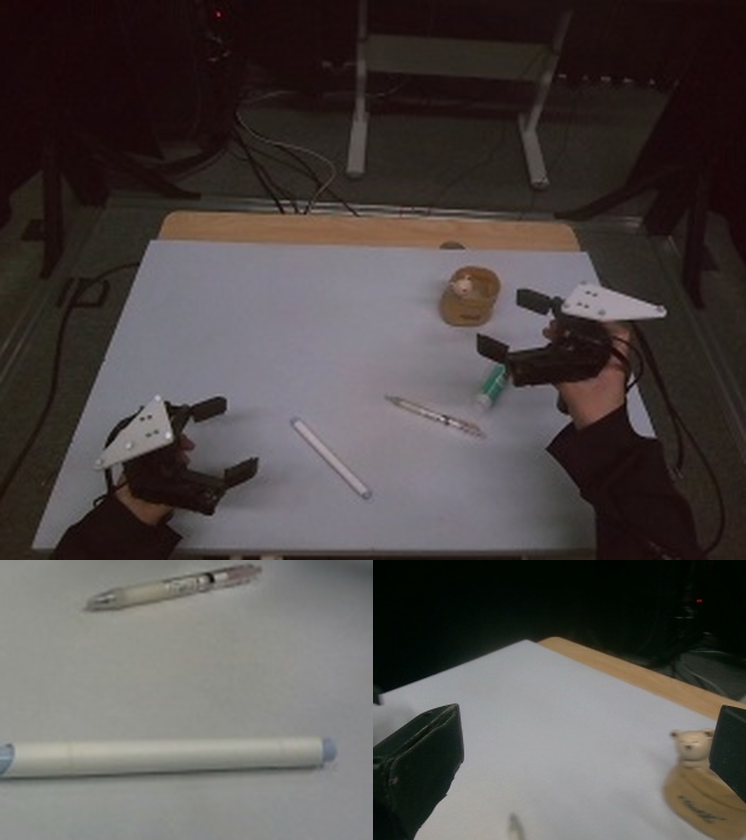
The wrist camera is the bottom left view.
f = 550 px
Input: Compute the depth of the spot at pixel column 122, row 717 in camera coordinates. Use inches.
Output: Roughly 9.6 inches.
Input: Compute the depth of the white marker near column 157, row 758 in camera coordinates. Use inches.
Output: Roughly 8.6 inches.
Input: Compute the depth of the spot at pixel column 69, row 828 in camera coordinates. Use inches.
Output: Roughly 7.6 inches.
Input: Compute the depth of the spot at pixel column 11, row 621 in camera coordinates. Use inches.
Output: Roughly 10.8 inches.
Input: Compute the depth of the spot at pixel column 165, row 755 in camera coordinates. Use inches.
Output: Roughly 8.7 inches.
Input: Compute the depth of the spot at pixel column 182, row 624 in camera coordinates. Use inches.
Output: Roughly 12.7 inches.
